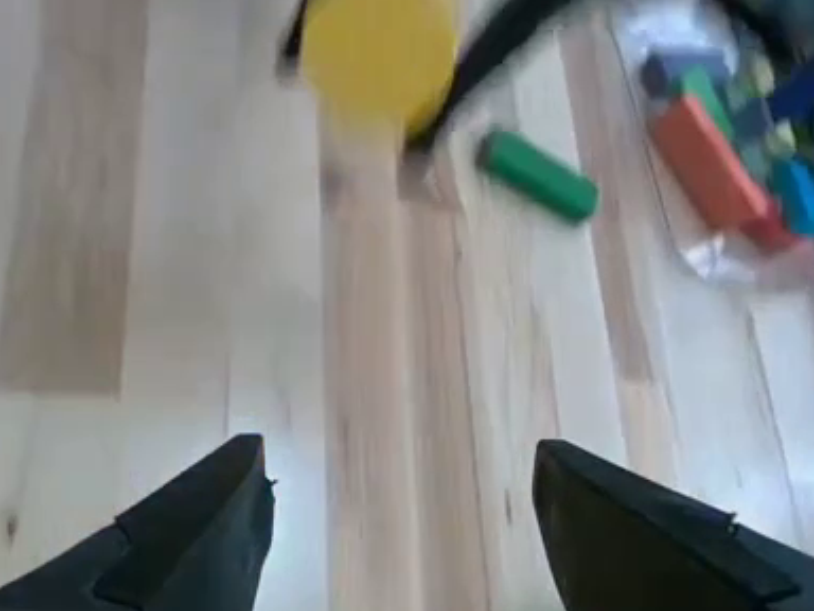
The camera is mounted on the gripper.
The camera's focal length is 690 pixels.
**How long is it, the block located at (730, 202)?**
89 millimetres

**How far is the block located at (730, 202) from me, looking through this camera?**
441 millimetres

